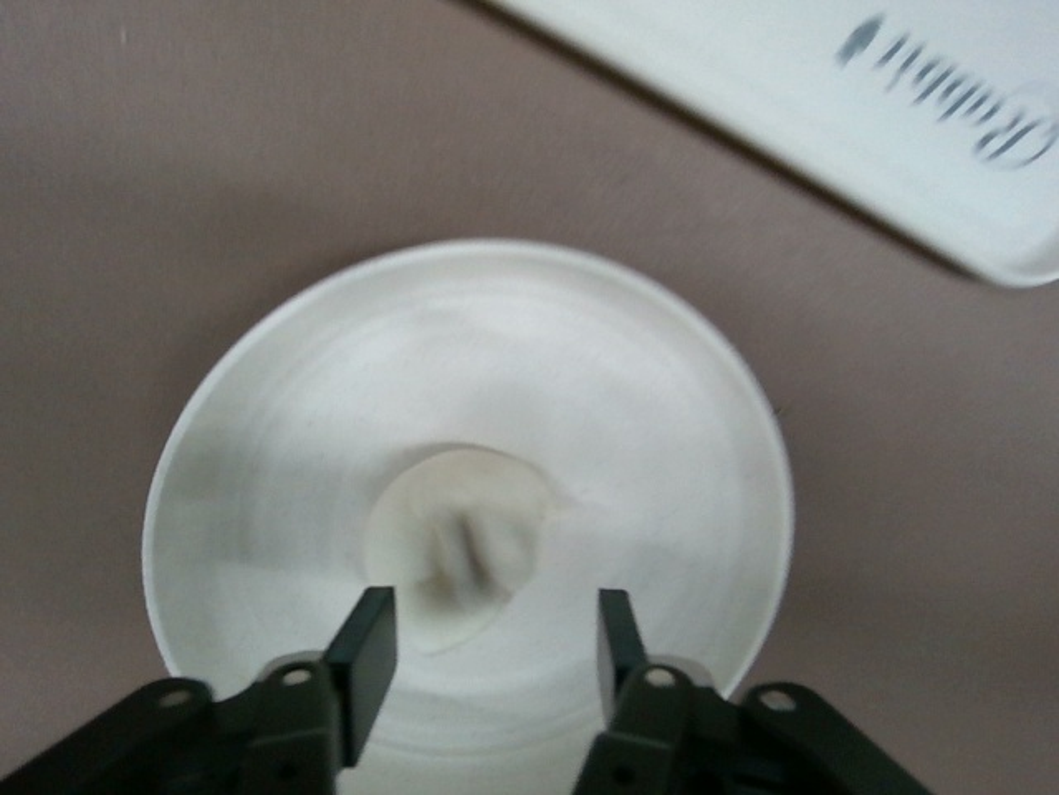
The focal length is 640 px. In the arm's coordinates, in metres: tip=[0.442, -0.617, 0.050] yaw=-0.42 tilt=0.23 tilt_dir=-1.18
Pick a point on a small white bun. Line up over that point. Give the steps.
Small white bun: pixel (455, 537)
Spot straight below the gripper: (478, 561)
Gap right in the image ~ -0.006 m
Gap up in the image ~ 0.009 m
Image right, in the arm's axes = (cos(yaw), sin(yaw)) = (cos(-0.42), sin(-0.42)) = (0.913, -0.408)
Image up, in the arm's axes = (-sin(yaw), cos(yaw)) = (0.408, 0.913)
Move = gap right * image right + gap up * image up = -0.006 * (0.913, -0.408) + 0.009 * (0.408, 0.913) = (-0.002, 0.011) m
Target = tip + move = (0.442, -0.617) + (-0.002, 0.011) = (0.440, -0.606) m
Length of the move = sqrt((-0.002)**2 + 0.011**2) = 0.011 m
Lined up before moving (within 0.02 m)? 0.011 < 0.02, so yes
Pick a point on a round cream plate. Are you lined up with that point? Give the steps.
Round cream plate: pixel (267, 416)
Spot straight below the gripper: (478, 561)
Gap right in the image ~ -0.059 m
Gap up in the image ~ 0.054 m
Image right, in the arm's axes = (cos(yaw), sin(yaw)) = (cos(-0.42), sin(-0.42)) = (0.913, -0.408)
Image up, in the arm's axes = (-sin(yaw), cos(yaw)) = (0.408, 0.913)
Move = gap right * image right + gap up * image up = -0.059 * (0.913, -0.408) + 0.054 * (0.408, 0.913) = (-0.032, 0.073) m
Target = tip + move = (0.442, -0.617) + (-0.032, 0.073) = (0.410, -0.544) m
Length of the move = sqrt((-0.032)**2 + 0.073**2) = 0.080 m
Lined up (within 0.02 m)? 0.080 >= 0.02, so no
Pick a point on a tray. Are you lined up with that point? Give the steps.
Tray: pixel (828, 85)
Spot straight below the gripper: (478, 561)
Gap right in the image ~ 0.112 m
Gap up in the image ~ 0.145 m
Image right, in the arm's axes = (cos(yaw), sin(yaw)) = (cos(-0.42), sin(-0.42)) = (0.913, -0.408)
Image up, in the arm's axes = (-sin(yaw), cos(yaw)) = (0.408, 0.913)
Move = gap right * image right + gap up * image up = 0.112 * (0.913, -0.408) + 0.145 * (0.408, 0.913) = (0.161, 0.087) m
Target = tip + move = (0.442, -0.617) + (0.161, 0.087) = (0.603, -0.530) m
Length of the move = sqrt(0.161**2 + 0.087**2) = 0.183 m
Lined up (within 0.02 m)? 0.183 >= 0.02, so no
